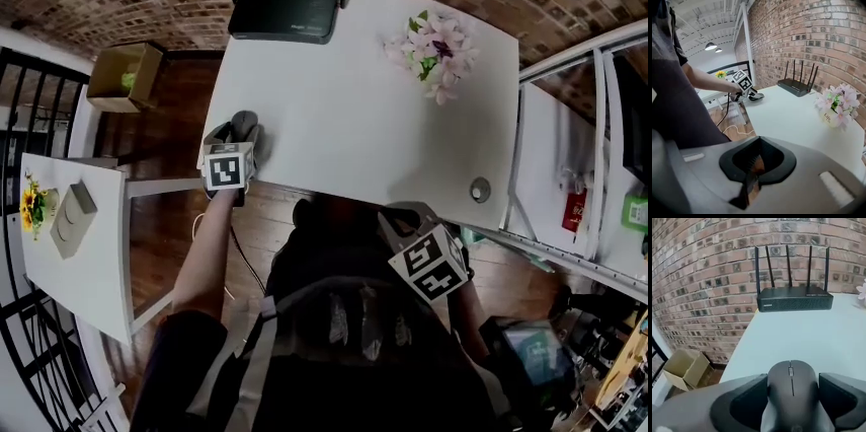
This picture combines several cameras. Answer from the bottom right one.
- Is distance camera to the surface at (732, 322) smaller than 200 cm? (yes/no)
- Yes.
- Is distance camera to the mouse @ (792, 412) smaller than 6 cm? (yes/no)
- No.
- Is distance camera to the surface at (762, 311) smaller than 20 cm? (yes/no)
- No.
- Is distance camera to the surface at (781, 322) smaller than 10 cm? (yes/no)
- No.
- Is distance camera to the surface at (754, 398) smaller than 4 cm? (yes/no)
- No.
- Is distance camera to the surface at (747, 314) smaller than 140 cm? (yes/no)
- Yes.
